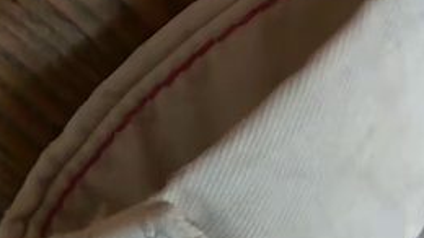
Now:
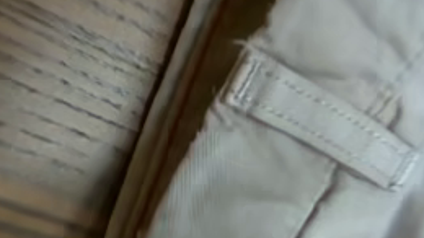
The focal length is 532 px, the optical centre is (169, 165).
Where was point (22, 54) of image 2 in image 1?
out of view
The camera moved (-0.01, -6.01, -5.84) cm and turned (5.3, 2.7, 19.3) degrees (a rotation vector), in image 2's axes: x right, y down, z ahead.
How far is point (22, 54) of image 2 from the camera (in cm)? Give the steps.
Match in image 1: out of view, so can't triangulate
Depth by eye ≈ 12.2 cm
